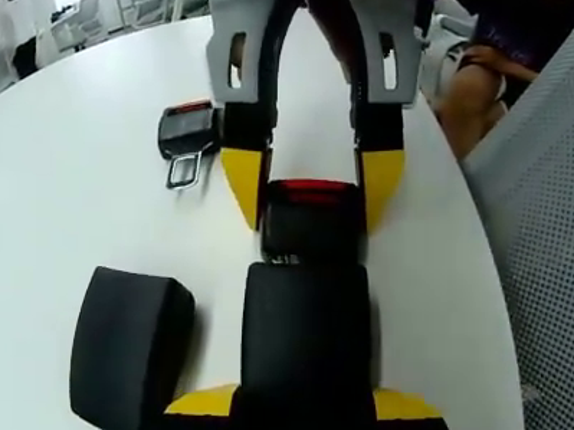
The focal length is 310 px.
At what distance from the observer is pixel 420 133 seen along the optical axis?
0.231 m

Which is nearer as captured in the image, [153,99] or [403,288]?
[403,288]

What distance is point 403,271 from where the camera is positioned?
0.156 meters

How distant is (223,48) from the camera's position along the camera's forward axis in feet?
0.442

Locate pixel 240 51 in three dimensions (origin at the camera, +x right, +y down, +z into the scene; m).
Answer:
(-0.024, -0.084, 0.139)

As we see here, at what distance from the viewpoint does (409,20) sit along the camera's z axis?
112 mm

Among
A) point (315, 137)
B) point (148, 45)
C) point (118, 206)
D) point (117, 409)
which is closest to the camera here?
point (117, 409)

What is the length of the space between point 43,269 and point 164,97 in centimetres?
20.0

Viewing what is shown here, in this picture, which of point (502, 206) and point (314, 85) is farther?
point (314, 85)

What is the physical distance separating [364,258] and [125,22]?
11.236 feet

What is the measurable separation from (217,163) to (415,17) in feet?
0.512

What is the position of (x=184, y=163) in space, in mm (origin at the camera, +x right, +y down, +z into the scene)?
(-73, -38, 209)

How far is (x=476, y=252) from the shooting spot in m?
0.161

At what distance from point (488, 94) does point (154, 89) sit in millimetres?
802

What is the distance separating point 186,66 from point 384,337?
1.139 feet

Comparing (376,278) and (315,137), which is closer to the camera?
(376,278)

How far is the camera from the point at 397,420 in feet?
0.232

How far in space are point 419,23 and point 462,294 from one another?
14.6 centimetres

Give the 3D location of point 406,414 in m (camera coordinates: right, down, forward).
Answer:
(0.036, 0.060, 0.073)

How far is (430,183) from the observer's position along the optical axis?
0.640 ft

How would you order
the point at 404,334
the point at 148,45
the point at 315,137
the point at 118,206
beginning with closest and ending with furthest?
the point at 404,334, the point at 118,206, the point at 315,137, the point at 148,45

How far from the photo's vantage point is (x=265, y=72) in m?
0.144

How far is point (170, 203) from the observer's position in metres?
0.190
